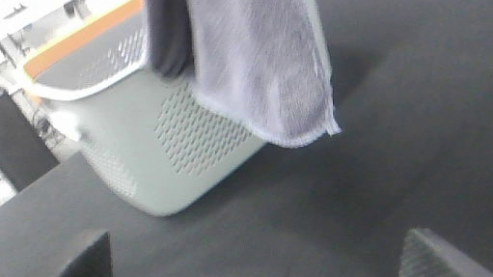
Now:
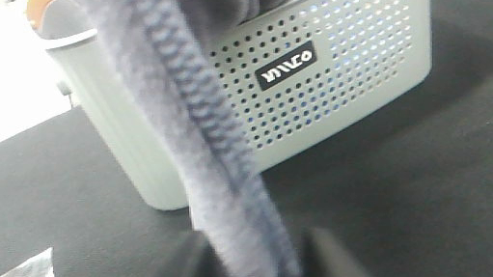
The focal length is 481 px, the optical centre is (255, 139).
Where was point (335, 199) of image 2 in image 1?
[293, 172]
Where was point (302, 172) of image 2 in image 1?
[263, 163]
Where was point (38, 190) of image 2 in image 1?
[41, 240]
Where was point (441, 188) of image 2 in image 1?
[358, 146]
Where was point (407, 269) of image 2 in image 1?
[353, 194]
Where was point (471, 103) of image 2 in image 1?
[360, 95]
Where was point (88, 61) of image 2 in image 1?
[115, 102]
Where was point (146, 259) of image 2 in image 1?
[167, 249]
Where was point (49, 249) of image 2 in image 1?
hidden
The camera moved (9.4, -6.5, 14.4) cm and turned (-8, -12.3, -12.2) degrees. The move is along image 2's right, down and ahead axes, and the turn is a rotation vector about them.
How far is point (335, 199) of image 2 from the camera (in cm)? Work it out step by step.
Same point in image 1: (293, 172)
Lens distortion: small
Corrected for the turn = (293, 172) rotated by (8, 12.3, 12.2) degrees = (399, 124)
Disparity in y = 124 − 199 = -75 px
Pixels from centre = 124 − 139 = -15 px
Depth = (focal length × move down − pixels from centre × move ahead) / disparity = (481 × (-6.5) − (-15) × 14.4) / (-75) = (-3126.5 − (-216)) / (-75) = -2910.5 / (-75) = 38.8 cm
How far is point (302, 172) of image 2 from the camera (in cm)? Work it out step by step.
Same point in image 1: (263, 163)
Lens distortion: small
Corrected for the turn = (263, 163) rotated by (8, 12.3, 12.2) degrees = (370, 108)
Disparity in x = 370 − 302 = 68 px
Pixels from centre = 370 − 255 = 115 px
Depth = (focal length × move right − pixels from centre × move ahead) / disparity = (481 × 9.4 − 115 × 14.4) / 68 = (4521.4 − 1656) / 68 = 2865.4 / 68 = 42.1 cm
